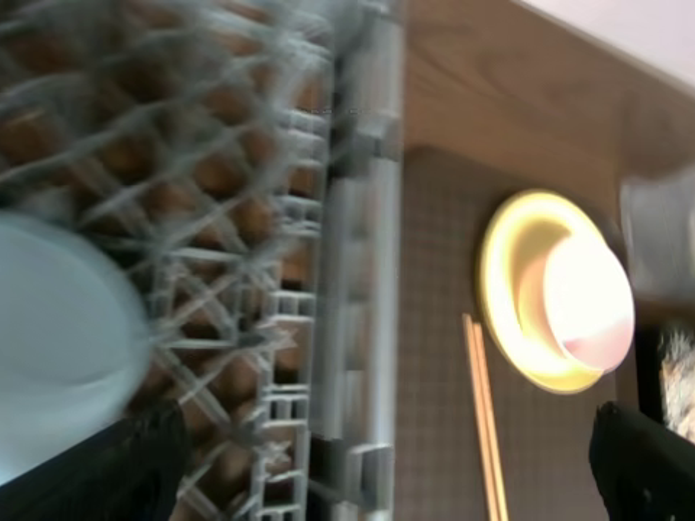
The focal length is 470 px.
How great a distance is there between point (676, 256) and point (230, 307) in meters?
0.550

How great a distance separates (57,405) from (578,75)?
0.602 metres

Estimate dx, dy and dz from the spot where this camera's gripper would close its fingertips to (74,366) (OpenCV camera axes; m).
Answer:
(-0.108, 0.006, 0.088)

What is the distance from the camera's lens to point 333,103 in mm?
352

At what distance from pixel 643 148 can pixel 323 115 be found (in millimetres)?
463

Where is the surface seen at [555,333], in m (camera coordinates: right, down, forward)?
(0.188, 0.066, 0.410)

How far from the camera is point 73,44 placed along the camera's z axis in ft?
0.969

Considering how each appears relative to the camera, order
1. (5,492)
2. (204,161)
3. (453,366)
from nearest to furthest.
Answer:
1. (5,492)
2. (204,161)
3. (453,366)

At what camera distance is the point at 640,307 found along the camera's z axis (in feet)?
1.683

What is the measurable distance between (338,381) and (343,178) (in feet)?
0.431

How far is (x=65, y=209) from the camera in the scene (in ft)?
0.903

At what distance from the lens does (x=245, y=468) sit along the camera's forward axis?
29.7 cm

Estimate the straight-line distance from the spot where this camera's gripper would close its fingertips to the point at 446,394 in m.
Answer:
0.302

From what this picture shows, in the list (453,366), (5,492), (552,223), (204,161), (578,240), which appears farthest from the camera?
(552,223)

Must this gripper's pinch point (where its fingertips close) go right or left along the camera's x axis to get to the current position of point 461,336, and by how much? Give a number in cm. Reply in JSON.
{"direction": "right", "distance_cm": 9.1}

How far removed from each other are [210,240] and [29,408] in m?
0.151

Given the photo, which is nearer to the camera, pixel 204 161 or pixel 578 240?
pixel 204 161

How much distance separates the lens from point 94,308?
0.672 feet

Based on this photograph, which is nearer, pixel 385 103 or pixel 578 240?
pixel 385 103

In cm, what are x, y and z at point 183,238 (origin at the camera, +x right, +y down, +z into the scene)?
(-10.1, -1.4, 29.9)

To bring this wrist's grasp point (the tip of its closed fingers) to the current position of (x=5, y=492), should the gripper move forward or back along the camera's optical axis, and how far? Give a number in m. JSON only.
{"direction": "back", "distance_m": 0.032}

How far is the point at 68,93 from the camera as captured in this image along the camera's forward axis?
28.8 centimetres

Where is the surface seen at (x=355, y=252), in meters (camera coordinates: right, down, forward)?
(0.006, -0.005, 0.292)

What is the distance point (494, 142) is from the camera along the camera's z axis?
0.460 meters

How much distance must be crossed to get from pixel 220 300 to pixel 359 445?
0.405ft

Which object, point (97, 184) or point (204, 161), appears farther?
point (204, 161)

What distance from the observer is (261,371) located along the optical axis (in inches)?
12.05
